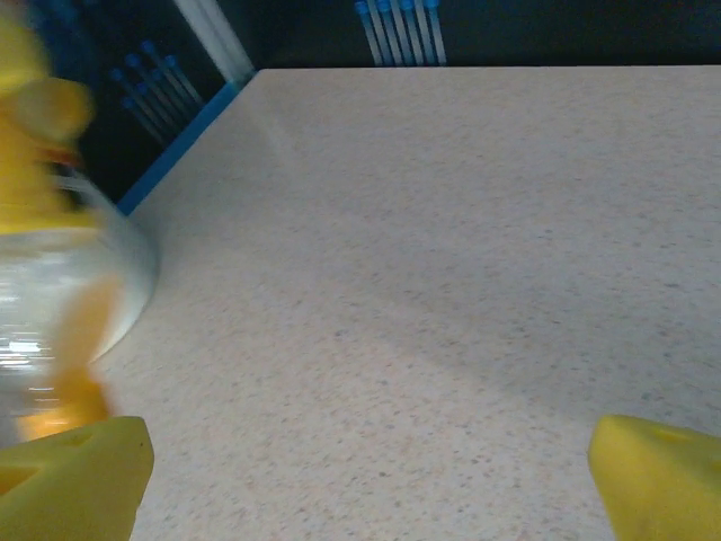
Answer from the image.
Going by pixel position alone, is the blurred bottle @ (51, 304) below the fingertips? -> No
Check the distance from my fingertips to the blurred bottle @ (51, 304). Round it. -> About 15 cm
